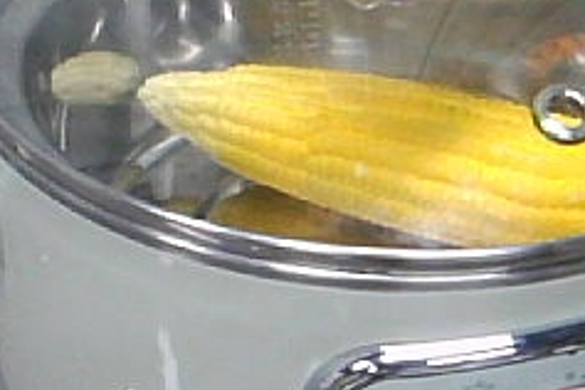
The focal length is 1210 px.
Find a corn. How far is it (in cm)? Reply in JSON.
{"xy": [415, 156], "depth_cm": 37.5}
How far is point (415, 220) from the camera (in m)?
0.376
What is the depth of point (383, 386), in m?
0.271
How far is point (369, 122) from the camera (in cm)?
38.0
